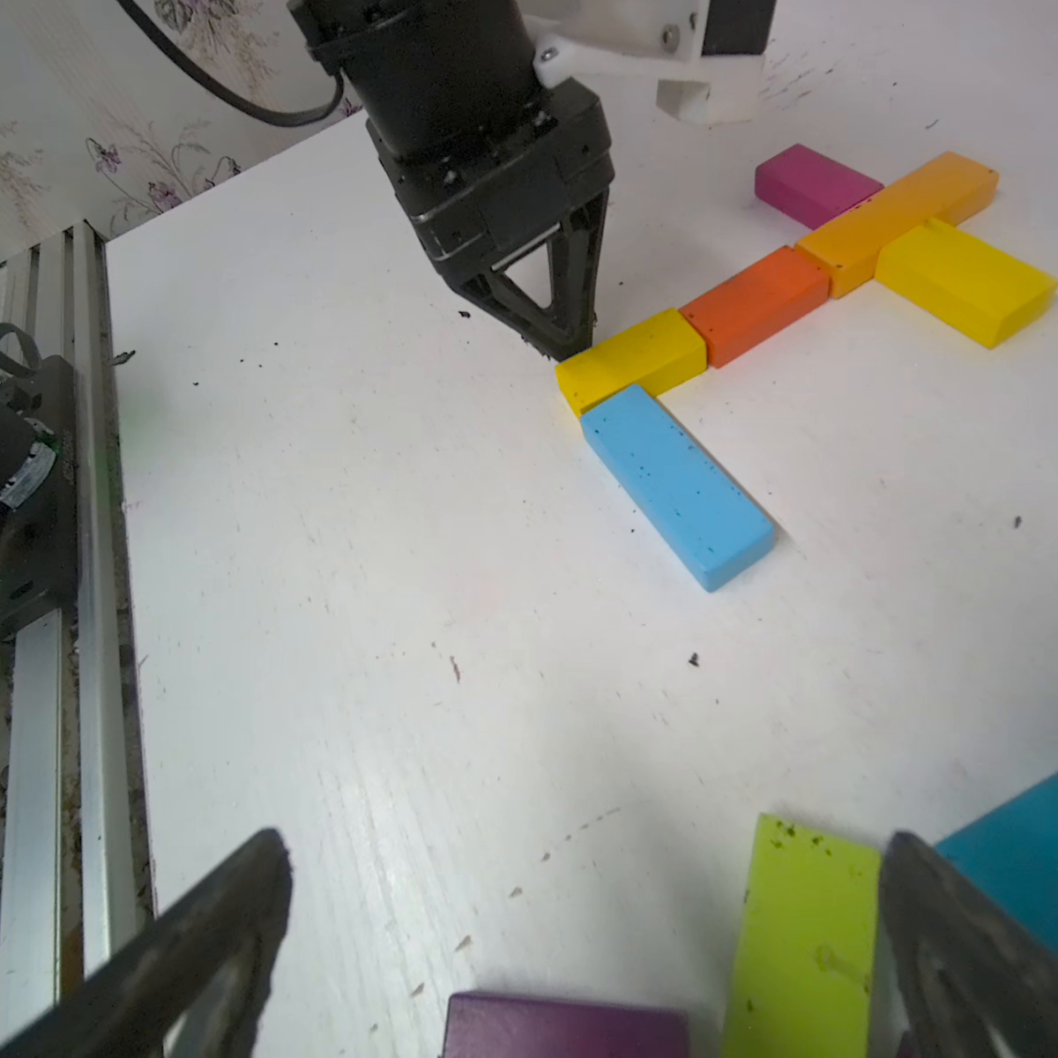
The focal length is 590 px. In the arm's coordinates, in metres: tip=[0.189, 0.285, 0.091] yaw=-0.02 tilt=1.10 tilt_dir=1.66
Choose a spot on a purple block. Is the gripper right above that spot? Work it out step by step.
Purple block: pixel (566, 1025)
Where the gripper would land: (637, 912)
Offset right in the picture ≈ -0.017 m
Offset up in the picture ≈ -0.022 m
Picture right, in the arm's axes = (cos(yaw), sin(yaw)) = (cos(-0.02), sin(-0.02)) = (1.000, -0.020)
Picture up, in the arm's axes = (-sin(yaw), cos(yaw)) = (0.020, 1.000)
Move = offset right × picture right + offset up × picture up = -0.017 × (1.000, -0.020) + (-0.022) × (0.020, 1.000) = (-0.017, -0.022) m
New position = tip + move = (0.189, 0.285) + (-0.017, -0.022) = (0.172, 0.263) m
Distance to move = √((-0.017)² + (-0.022)²) = 0.028 m
Lined up (within 0.02 m)? 0.028 ≥ 0.02, so no
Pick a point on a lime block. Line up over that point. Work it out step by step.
Lime block: pixel (805, 925)
Where the gripper would land: (637, 912)
Offset right in the picture ≈ 0.042 m
Offset up in the picture ≈ -0.004 m
Picture right, in the arm's axes = (cos(yaw), sin(yaw)) = (cos(-0.02), sin(-0.02)) = (1.000, -0.020)
Picture up, in the arm's axes = (-sin(yaw), cos(yaw)) = (0.020, 1.000)
Move = offset right × picture right + offset up × picture up = 0.042 × (1.000, -0.020) + (-0.004) × (0.020, 1.000) = (0.042, -0.005) m
New position = tip + move = (0.189, 0.285) + (0.042, -0.005) = (0.231, 0.280) m
Distance to move = √(0.042² + (-0.005)²) = 0.042 m
Lined up before moving (within 0.02 m)? 0.042 ≥ 0.02, so no
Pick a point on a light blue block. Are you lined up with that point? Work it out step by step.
Light blue block: pixel (675, 485)
Where the gripper would land: (637, 912)
Offset right in the picture ≈ 0.024 m
Offset up in the picture ≈ 0.123 m
Picture right, in the arm's axes = (cos(yaw), sin(yaw)) = (cos(-0.02), sin(-0.02)) = (1.000, -0.020)
Picture up, in the arm's axes = (-sin(yaw), cos(yaw)) = (0.020, 1.000)
Move = offset right × picture right + offset up × picture up = 0.024 × (1.000, -0.020) + 0.123 × (0.020, 1.000) = (0.026, 0.123) m
New position = tip + move = (0.189, 0.285) + (0.026, 0.123) = (0.215, 0.408) m
Distance to move = √(0.026² + 0.123²) = 0.126 m
Lined up (within 0.02 m)? 0.126 ≥ 0.02, so no
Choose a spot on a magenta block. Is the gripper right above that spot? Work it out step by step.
Magenta block: pixel (814, 183)
Where the gripper would land: (637, 912)
Offset right in the picture ≈ 0.107 m
Offset up in the picture ≈ 0.285 m
Picture right, in the arm's axes = (cos(yaw), sin(yaw)) = (cos(-0.02), sin(-0.02)) = (1.000, -0.020)
Picture up, in the arm's axes = (-sin(yaw), cos(yaw)) = (0.020, 1.000)
Move = offset right × picture right + offset up × picture up = 0.107 × (1.000, -0.020) + 0.285 × (0.020, 1.000) = (0.113, 0.283) m
New position = tip + move = (0.189, 0.285) + (0.113, 0.283) = (0.302, 0.568) m
Distance to move = √(0.113² + 0.283²) = 0.305 m
Lined up (within 0.02 m)? 0.305 ≥ 0.02, so no
